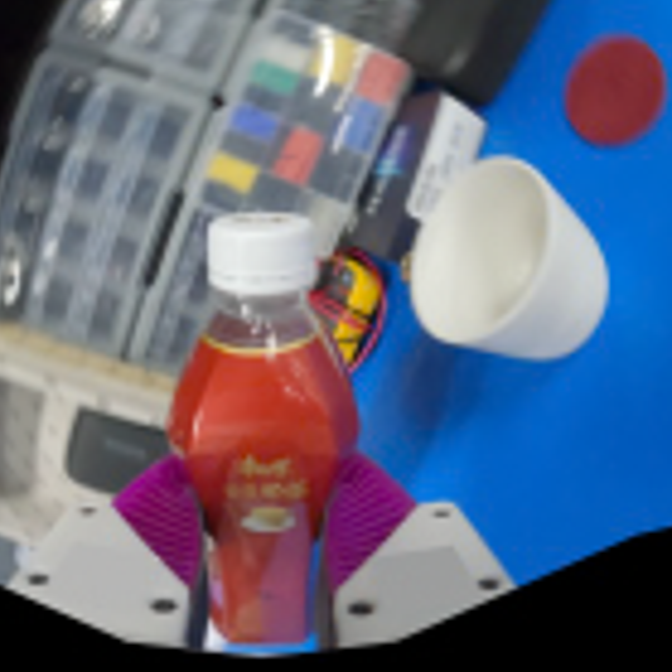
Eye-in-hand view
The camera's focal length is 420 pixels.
Prompt: What is the depth value of the spot at pixel 476,408?
Response: 264 millimeters

Prompt: I'm trying to tell which is farther from the camera, the spot at pixel 519,316 or the white paper cup at pixel 510,263.
Response: the white paper cup at pixel 510,263

Prompt: what is distance of the spot at pixel 350,113 to the camera
Response: 319 millimeters

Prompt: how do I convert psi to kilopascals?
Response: Multiply the psi value by about 6.895 to get kilopascals.

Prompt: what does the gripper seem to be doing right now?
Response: grasping a bottle of reddish drink

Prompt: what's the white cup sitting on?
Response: the blue surface

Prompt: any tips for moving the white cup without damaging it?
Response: grip lightly so it doesn't crush

Prompt: The spot at pixel 389,161 to the white paper cup at pixel 510,263, how far?
Response: 152 millimeters

